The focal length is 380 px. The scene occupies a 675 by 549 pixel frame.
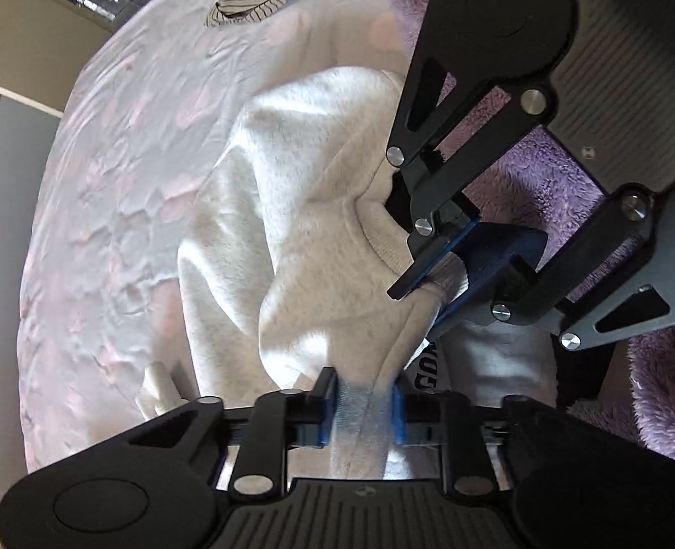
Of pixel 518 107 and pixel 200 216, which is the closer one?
pixel 518 107

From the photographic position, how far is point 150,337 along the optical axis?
44.1cm

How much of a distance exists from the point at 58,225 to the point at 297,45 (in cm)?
73.1

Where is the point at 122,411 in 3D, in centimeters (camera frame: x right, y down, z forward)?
(-31.9, 19.4, 45.9)

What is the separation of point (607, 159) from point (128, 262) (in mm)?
571

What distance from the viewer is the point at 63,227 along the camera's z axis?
27.62 inches

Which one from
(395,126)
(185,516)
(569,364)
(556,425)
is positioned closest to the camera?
(185,516)

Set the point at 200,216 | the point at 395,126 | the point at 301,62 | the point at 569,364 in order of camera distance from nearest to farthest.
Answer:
the point at 395,126
the point at 569,364
the point at 200,216
the point at 301,62

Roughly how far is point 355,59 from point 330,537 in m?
0.403

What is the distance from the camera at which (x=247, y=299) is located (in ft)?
1.003

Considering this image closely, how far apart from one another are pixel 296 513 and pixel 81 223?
79.2 centimetres

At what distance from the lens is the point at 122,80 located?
26.80 inches

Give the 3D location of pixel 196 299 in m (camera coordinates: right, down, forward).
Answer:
(-0.127, 0.022, 0.320)

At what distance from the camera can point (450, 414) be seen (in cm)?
8.6

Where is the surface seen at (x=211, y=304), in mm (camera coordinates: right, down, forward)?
(-111, 25, 316)

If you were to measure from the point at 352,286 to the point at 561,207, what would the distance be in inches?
4.45

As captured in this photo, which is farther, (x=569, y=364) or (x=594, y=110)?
(x=569, y=364)

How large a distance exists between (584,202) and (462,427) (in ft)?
0.458

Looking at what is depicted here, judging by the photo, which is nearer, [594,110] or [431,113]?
[594,110]

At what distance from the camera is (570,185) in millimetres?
158

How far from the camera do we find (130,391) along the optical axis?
0.451 meters

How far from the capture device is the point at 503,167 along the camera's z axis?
0.179m

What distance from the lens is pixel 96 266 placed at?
0.559m
